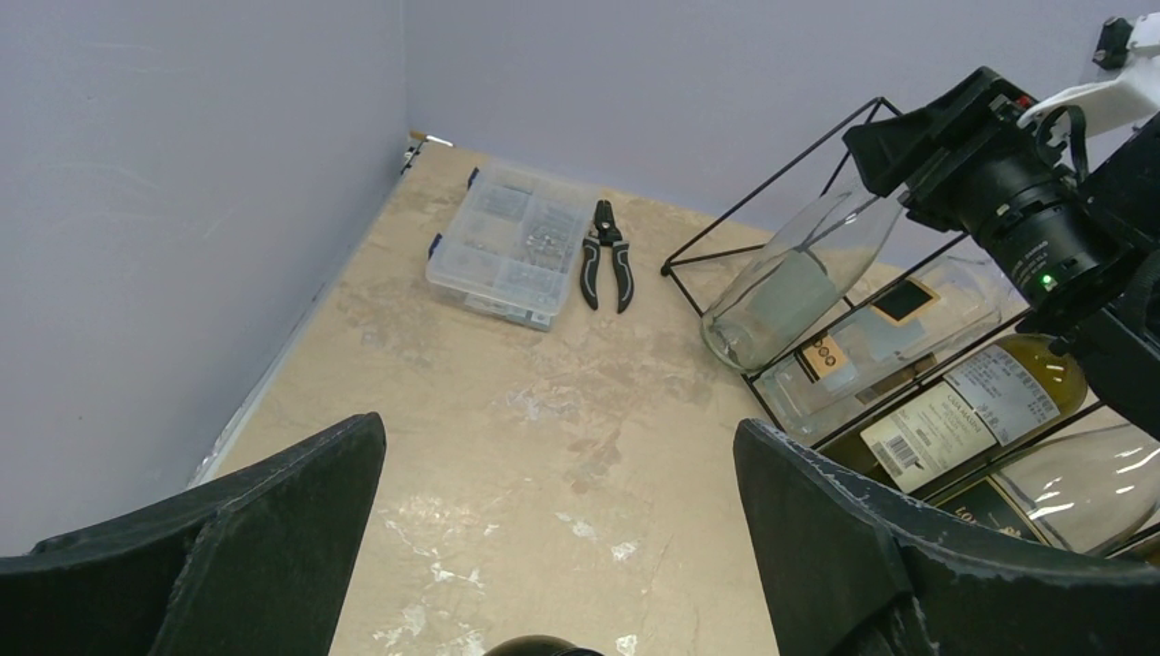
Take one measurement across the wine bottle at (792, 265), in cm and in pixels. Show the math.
Actual span: about 8.9 cm
Endpoints: (768, 243), (833, 303)
Span in the image = sqrt((833 - 768)^2 + (303 - 243)^2) = 88 px
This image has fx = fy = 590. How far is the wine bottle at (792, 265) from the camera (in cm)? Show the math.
Depth = focal length * actual span / span in the image = 590 * 8.9 / 88 = 59.7 cm
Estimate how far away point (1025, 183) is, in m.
0.353
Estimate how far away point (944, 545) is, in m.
0.071
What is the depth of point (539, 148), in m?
0.754
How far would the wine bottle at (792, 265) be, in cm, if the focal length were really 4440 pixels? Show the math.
Depth = focal length * actual span / span in the image = 4440 * 8.9 / 88 = 449.0 cm
